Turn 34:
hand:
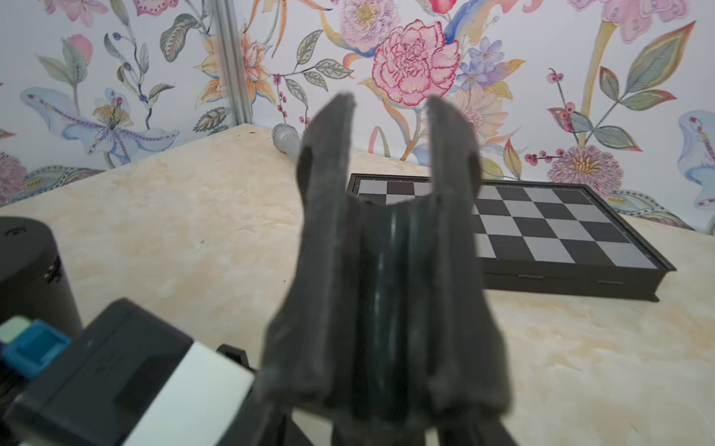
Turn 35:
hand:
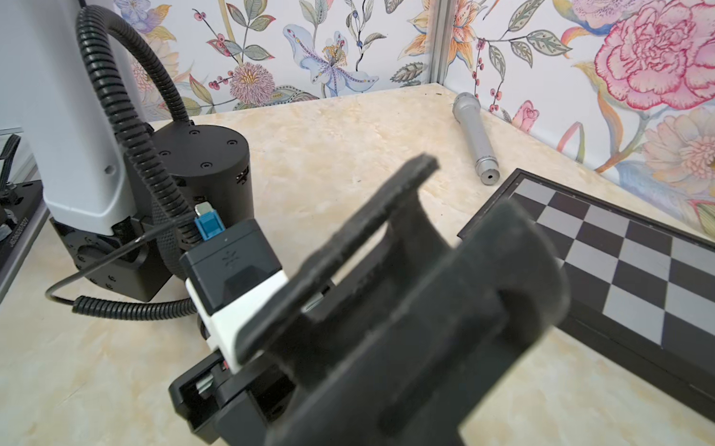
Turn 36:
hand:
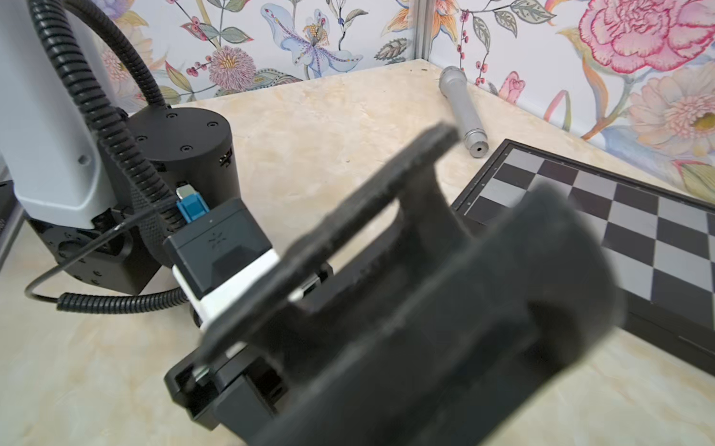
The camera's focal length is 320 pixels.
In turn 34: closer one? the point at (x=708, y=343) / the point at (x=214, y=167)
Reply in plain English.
The point at (x=708, y=343) is nearer.

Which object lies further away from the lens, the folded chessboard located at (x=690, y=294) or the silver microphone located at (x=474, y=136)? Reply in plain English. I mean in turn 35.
The silver microphone is deeper.

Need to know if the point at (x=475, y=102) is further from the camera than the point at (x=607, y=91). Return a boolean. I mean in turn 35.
true

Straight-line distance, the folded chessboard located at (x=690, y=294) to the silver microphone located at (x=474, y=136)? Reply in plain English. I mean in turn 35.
It's about 0.296 m.

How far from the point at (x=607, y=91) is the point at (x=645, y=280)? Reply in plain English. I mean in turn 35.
Roughly 0.305 m in a straight line.

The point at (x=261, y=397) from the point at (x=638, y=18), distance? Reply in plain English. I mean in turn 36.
My estimate is 0.556 m.

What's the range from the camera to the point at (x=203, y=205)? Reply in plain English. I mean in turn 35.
Roughly 0.170 m from the viewpoint.

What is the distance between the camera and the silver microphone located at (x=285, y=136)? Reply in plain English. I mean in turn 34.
That's 0.563 m.

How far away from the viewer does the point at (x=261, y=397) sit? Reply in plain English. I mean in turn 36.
About 0.171 m from the camera.

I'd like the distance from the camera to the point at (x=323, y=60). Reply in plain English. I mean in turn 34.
Around 0.602 m.

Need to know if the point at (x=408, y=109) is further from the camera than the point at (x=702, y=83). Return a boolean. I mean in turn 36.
true

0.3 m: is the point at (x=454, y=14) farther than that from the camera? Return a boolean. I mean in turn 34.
true

